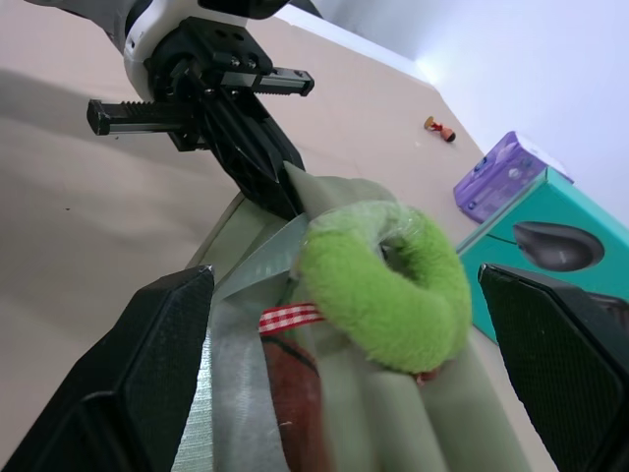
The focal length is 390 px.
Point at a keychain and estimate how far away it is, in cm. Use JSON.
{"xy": [388, 284], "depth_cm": 11.4}
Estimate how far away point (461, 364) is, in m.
0.124
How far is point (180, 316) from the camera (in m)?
0.077
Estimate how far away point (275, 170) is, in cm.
16.9
